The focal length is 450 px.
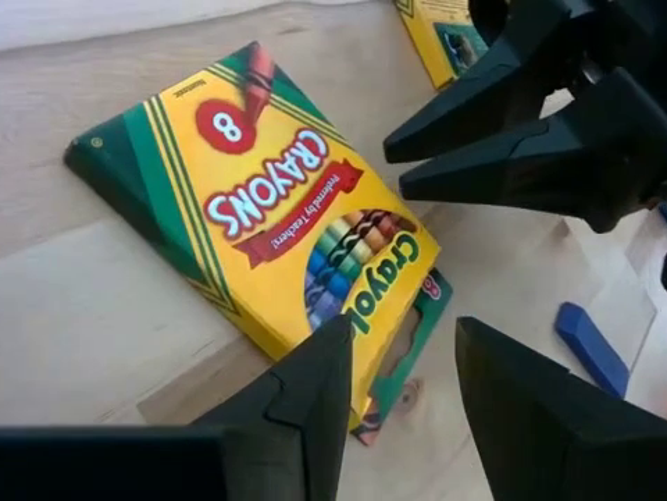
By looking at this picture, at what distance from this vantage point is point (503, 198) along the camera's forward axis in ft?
0.50

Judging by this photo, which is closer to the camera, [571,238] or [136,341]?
[136,341]

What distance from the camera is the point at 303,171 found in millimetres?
143

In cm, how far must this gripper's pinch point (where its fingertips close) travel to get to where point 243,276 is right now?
4.5

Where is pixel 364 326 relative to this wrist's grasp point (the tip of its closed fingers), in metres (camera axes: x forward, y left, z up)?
(0.029, 0.008, -0.003)

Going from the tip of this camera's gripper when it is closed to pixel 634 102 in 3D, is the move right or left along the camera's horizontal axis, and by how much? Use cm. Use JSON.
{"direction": "right", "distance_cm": 6.9}

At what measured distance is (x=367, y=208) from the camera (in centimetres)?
15.3

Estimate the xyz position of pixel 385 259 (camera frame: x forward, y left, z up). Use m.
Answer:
(0.149, -0.018, -0.003)

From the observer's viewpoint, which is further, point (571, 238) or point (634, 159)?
point (571, 238)

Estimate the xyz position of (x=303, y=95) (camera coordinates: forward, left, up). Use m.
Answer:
(0.155, 0.010, 0.053)

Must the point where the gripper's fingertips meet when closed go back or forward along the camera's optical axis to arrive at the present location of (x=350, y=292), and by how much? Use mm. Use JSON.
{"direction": "forward", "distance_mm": 29}

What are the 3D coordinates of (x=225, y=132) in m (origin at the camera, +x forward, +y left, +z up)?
(0.134, 0.031, 0.034)

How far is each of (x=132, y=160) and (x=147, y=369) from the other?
5.2 cm

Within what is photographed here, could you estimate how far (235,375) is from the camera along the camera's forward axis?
0.402ft

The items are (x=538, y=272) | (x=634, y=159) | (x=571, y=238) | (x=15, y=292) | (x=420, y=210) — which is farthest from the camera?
(x=571, y=238)

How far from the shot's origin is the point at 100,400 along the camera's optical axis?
0.345ft

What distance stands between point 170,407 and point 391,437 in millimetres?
68

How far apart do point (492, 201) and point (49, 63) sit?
13.9 centimetres

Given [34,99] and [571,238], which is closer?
[34,99]

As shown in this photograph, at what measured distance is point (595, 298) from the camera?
0.764ft

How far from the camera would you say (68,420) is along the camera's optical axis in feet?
0.33

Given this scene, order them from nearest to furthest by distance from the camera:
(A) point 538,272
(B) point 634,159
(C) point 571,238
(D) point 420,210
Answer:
(B) point 634,159
(D) point 420,210
(A) point 538,272
(C) point 571,238

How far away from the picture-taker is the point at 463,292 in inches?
7.08

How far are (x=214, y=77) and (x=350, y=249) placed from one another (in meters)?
0.07

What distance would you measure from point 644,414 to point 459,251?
0.13 meters

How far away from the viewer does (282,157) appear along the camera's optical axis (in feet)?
0.46

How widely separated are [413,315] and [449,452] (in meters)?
0.05
